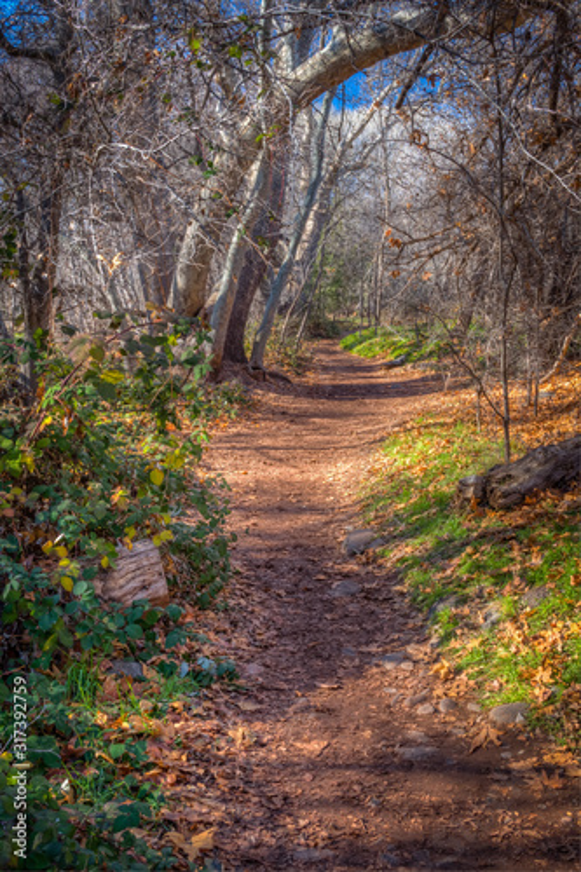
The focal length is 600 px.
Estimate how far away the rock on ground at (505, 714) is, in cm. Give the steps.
Edges: (488, 717), (527, 710)
Physical span ≈ 22.2 cm
Span in pixels = √((527 − 488)² + (717 − 710)²) = 40 px
Depth = focal length × physical span / span in pixels = 600 × 22.2 / 40 = 333.0 cm
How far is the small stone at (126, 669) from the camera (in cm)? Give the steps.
Edges: (112, 665), (143, 672)
Physical span ≈ 18.3 cm
Span in pixels = √((143 − 112)² + (672 − 665)²) = 32 px
Depth = focal length × physical span / span in pixels = 600 × 18.3 / 32 = 343.1 cm
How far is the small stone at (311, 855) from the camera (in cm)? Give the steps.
Edges: (293, 856), (335, 854)
Physical span ≈ 17.6 cm
Span in pixels = √((335 − 293)² + (856 − 854)²) = 42 px
Depth = focal length × physical span / span in pixels = 600 × 17.6 / 42 = 251.4 cm
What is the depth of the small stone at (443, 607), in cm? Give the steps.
Edges: (429, 613), (460, 598)
Physical span ≈ 26.6 cm
Span in pixels = √((460 − 429)² + (613 − 598)²) = 34 px
Depth = focal length × physical span / span in pixels = 600 × 26.6 / 34 = 469.4 cm
